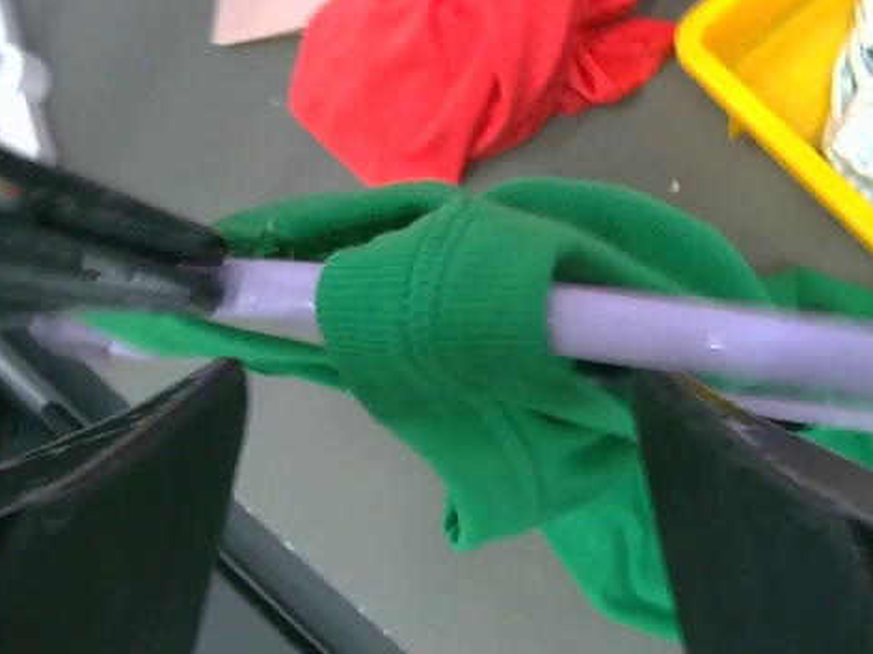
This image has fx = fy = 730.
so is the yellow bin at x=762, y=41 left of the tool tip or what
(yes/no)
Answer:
no
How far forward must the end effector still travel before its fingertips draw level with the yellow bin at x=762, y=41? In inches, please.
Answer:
about 11.1 in
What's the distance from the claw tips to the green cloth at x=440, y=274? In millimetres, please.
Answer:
about 33 mm
